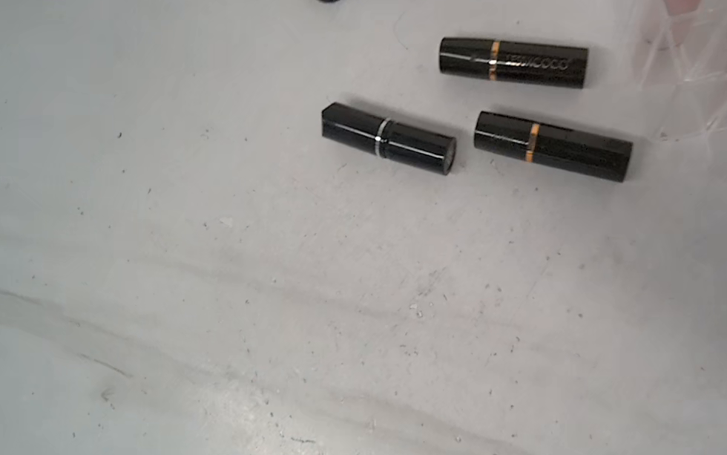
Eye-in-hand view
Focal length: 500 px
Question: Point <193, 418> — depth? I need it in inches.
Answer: 11.9 in

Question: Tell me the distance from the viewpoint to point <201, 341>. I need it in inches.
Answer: 12.1 in

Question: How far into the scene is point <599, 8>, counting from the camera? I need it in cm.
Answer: 25.8 cm

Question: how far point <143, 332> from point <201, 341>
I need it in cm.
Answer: 3.9 cm

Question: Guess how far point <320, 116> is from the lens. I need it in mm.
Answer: 306 mm

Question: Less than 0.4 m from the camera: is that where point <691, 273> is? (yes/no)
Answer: yes

